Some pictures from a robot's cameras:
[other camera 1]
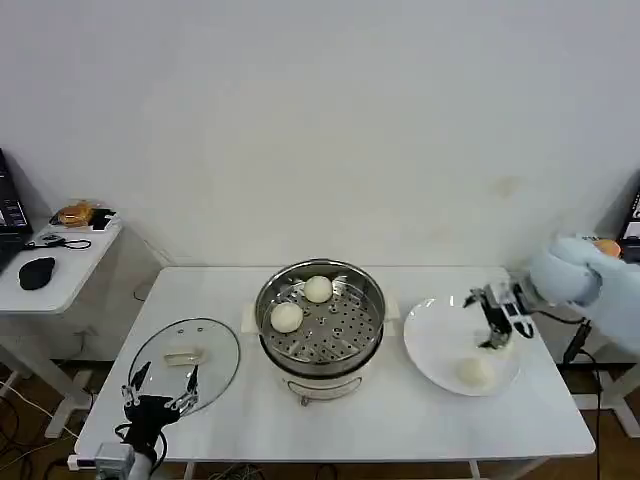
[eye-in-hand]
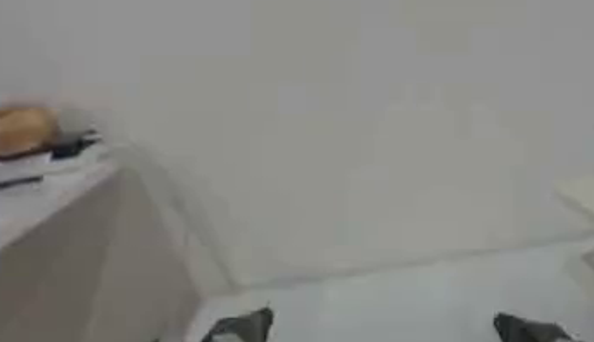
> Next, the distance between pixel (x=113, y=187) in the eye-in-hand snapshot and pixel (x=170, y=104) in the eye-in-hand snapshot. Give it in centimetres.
about 13.6 cm
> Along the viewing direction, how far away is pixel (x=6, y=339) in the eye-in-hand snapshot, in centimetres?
about 84.4 cm
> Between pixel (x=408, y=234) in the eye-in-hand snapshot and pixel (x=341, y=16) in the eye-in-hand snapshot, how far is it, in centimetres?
about 27.9 cm
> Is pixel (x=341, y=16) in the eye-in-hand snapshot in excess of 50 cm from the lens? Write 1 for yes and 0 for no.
1
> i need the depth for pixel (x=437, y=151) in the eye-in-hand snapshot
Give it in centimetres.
about 68.5 cm
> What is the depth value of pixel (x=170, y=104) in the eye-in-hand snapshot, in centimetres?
about 73.5 cm
